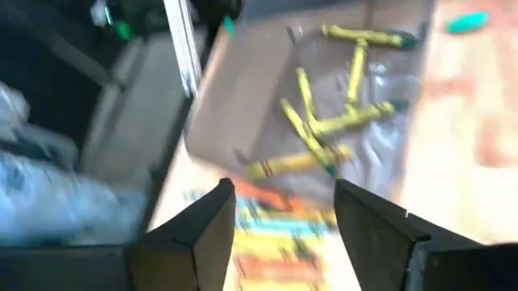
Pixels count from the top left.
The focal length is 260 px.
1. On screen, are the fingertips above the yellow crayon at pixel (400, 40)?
no
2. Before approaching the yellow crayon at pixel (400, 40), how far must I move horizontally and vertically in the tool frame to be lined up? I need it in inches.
4.5 inches right and 2.5 inches up
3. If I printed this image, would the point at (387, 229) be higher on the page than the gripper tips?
no
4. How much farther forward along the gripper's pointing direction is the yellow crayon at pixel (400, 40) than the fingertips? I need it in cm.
~16.4 centimeters
